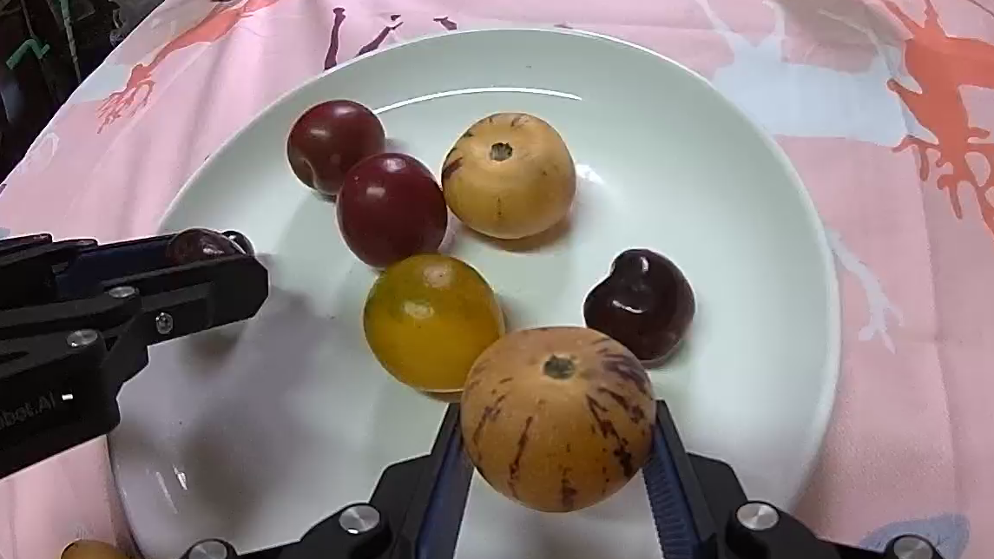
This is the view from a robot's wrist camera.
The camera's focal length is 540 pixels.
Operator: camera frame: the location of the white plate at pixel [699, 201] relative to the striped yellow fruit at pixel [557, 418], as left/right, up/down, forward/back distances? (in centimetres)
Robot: 4.9 right, 5.3 up and 8.6 forward
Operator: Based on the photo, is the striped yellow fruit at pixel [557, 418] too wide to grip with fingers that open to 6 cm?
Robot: No
